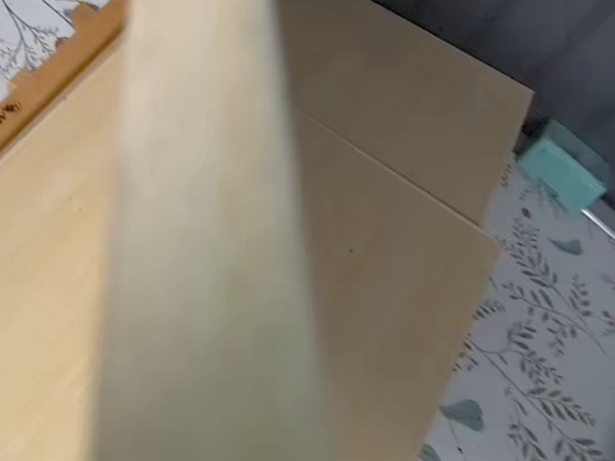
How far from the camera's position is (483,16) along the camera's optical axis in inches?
21.43

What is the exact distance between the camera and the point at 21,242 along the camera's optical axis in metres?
0.344

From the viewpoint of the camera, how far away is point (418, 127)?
468mm

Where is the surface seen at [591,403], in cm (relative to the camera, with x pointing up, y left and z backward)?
(-10.7, -18.9, -48.7)

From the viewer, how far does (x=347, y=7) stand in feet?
1.642

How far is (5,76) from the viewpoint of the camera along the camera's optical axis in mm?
422

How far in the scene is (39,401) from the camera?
316 mm

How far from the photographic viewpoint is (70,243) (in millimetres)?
353

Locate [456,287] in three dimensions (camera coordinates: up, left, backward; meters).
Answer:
(-0.031, -0.089, -0.418)

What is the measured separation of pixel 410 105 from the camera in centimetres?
47.6

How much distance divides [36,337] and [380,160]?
0.833 feet

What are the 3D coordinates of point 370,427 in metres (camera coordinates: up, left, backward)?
(-0.099, -0.030, -0.367)

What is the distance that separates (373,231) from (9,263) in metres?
0.230

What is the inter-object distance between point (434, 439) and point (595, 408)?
126 mm

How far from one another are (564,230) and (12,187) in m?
0.425

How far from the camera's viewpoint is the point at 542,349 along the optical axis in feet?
1.606

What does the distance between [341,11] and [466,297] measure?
9.09 inches
